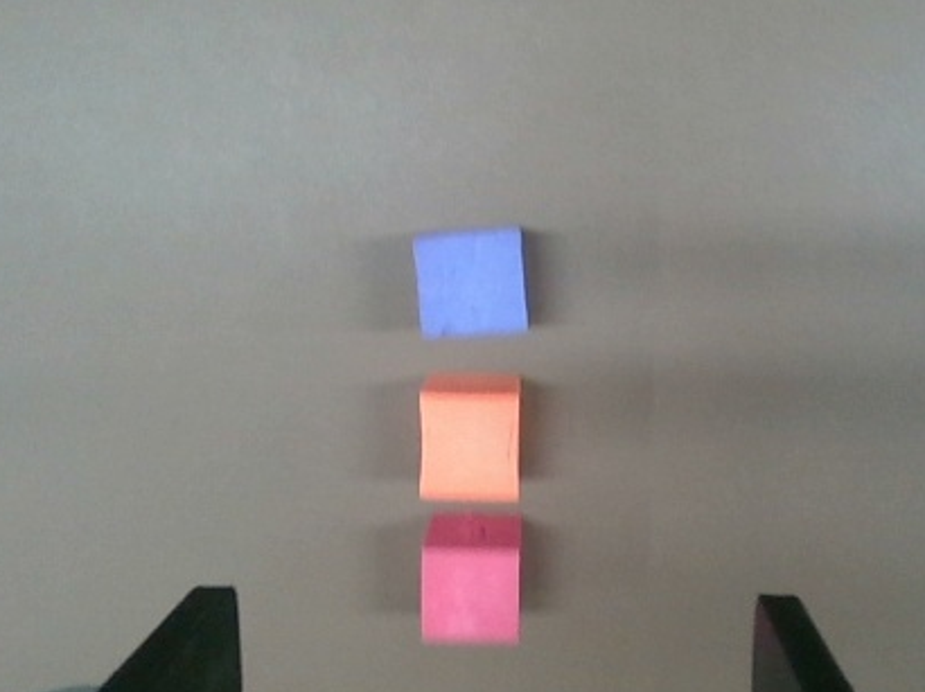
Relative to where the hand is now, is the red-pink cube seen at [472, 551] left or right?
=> Going by the photo, left.
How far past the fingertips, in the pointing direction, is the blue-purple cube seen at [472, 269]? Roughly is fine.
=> It's 0.35 meters.
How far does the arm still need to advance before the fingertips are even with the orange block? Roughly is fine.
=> About 0.36 meters, forward only.
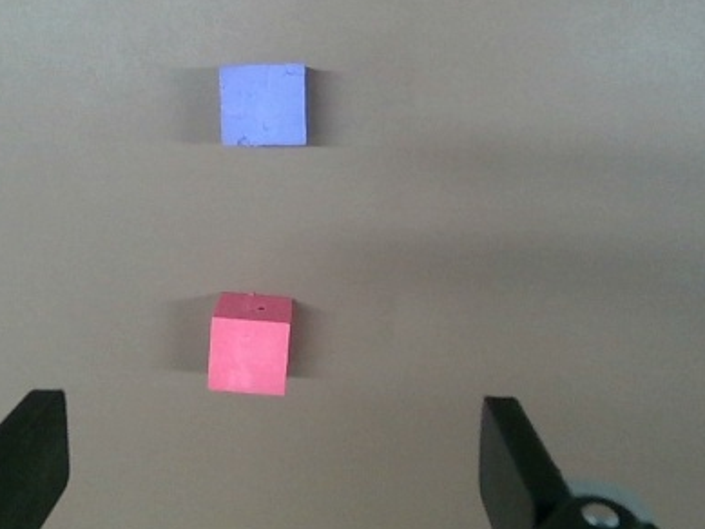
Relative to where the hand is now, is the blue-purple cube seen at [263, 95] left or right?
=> Going by the photo, left.
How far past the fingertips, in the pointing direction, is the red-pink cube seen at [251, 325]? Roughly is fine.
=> It's 0.36 meters.
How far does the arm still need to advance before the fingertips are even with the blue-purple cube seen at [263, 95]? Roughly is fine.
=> About 0.35 meters, forward only.
